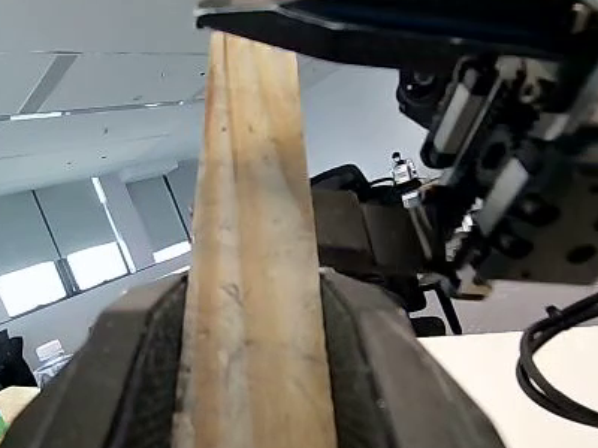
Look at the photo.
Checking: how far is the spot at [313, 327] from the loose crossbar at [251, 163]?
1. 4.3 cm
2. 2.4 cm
1

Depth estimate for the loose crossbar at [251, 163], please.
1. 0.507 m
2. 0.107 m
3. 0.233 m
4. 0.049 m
2

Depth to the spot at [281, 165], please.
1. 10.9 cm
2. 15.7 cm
1

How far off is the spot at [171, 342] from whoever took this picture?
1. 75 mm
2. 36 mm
1

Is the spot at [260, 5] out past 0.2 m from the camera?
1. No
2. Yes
1

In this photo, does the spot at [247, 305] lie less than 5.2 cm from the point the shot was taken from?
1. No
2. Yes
1

